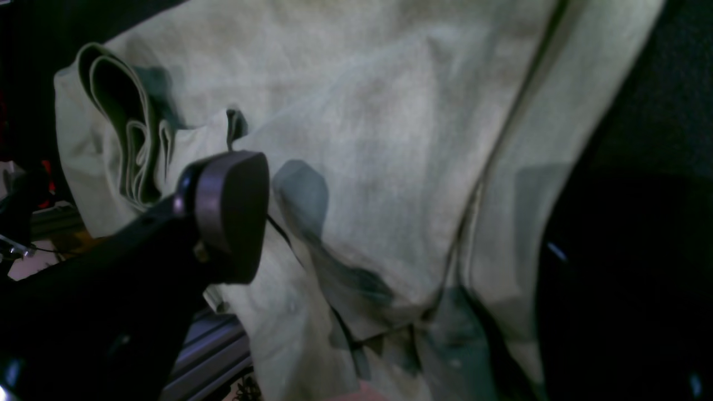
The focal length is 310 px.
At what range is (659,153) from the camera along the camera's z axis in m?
0.062
